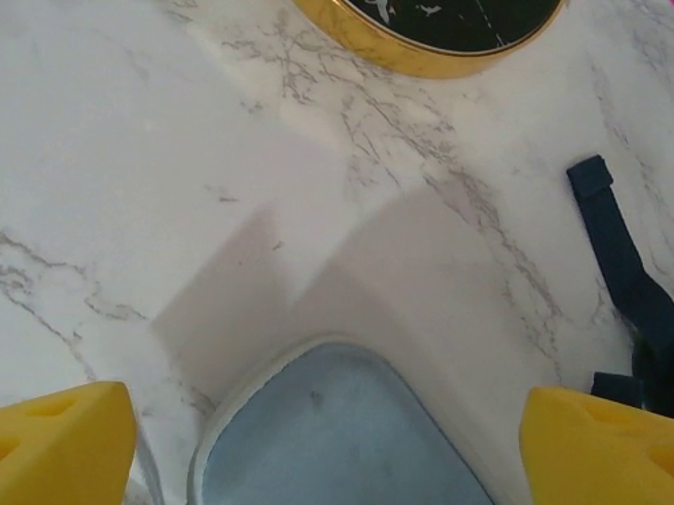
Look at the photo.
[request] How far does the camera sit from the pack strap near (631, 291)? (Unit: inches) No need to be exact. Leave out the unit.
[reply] 10
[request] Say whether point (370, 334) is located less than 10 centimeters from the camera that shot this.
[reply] No
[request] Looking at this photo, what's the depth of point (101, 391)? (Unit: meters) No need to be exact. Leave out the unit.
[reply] 0.08
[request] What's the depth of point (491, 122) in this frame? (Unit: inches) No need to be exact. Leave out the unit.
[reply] 10
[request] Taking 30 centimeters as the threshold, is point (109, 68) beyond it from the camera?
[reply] No
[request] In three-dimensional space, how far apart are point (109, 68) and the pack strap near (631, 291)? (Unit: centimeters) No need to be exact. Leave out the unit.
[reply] 25
